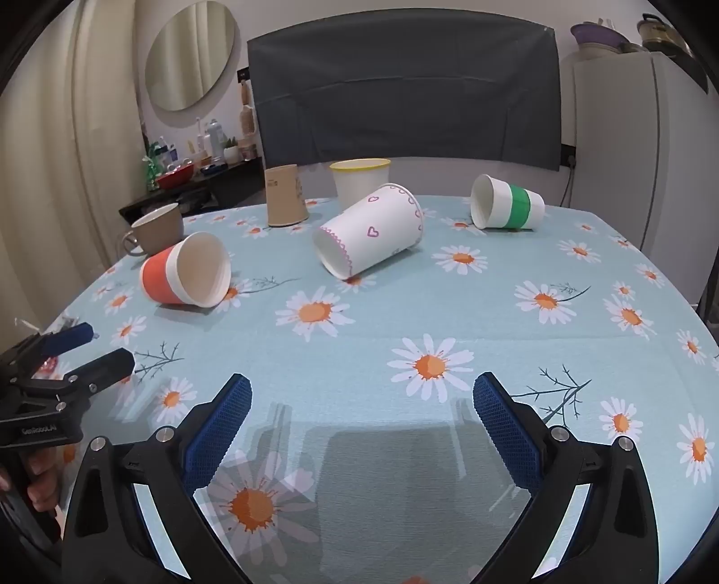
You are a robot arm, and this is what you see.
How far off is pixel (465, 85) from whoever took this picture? The depth is 67.7 cm.
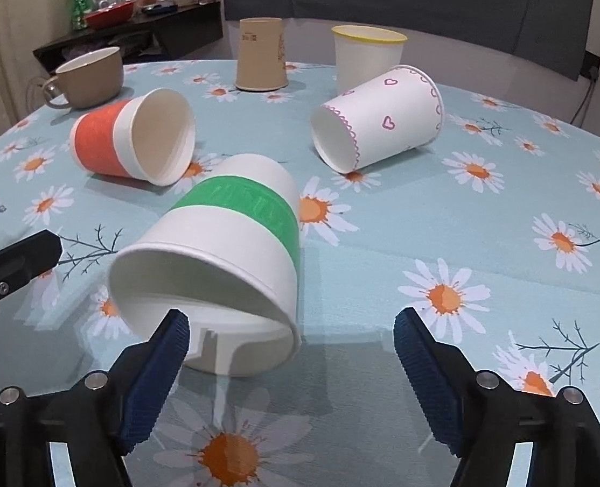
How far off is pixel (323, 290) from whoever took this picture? The depth is 17.3 cm.
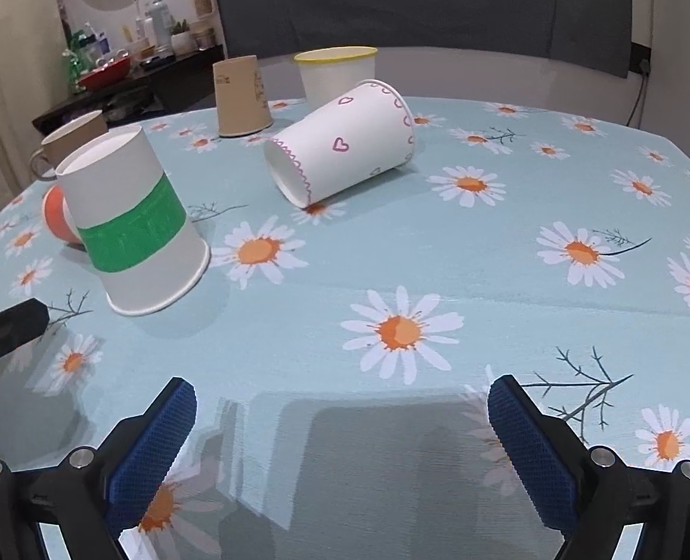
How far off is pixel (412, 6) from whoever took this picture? The depth is 72.7 cm.
